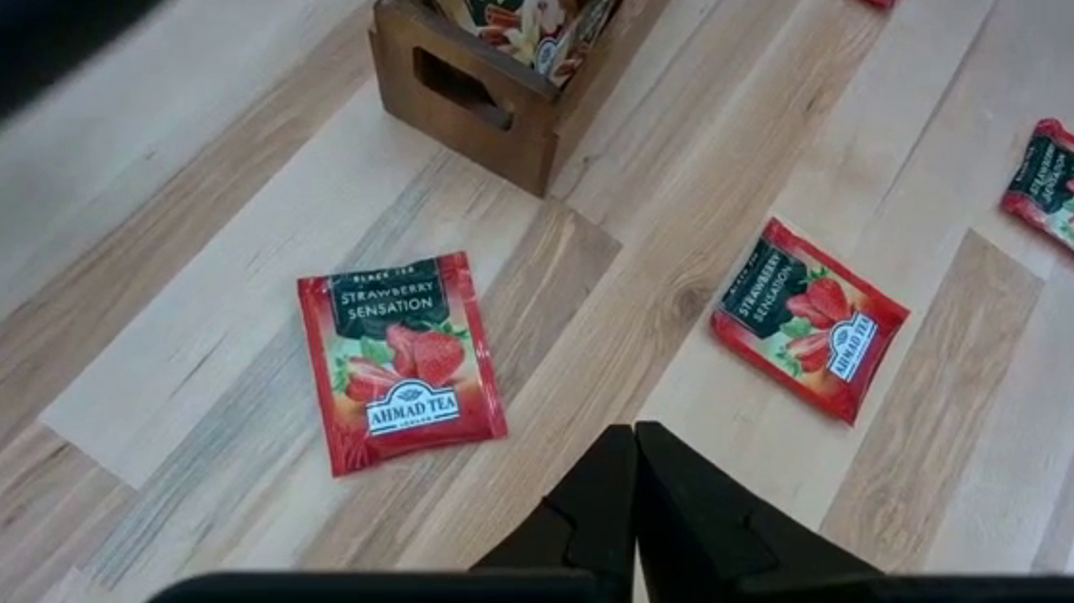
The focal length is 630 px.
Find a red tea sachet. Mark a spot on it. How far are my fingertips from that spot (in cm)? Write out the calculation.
Where the fingertips would meet: pixel (638, 454), depth ≈ 11.0 cm
Red tea sachet: pixel (408, 390), depth ≈ 23.1 cm
Forward = object depth − fingertip depth = 23.1 − 11.0 = 12.1 cm
Right of the fingertips ≈ -7.4 cm
Down from the fingertips ≈ -0.2 cm
Straight-line distance = √(forward² + right² + down²) = √(12.1² + (-7.4)² + (-0.2)²) = 14.2 cm
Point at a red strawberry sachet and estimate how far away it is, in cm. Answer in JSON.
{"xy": [1069, 194], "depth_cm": 31.2}
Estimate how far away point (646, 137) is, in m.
0.282
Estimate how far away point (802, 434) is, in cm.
26.0
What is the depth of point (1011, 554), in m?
0.264
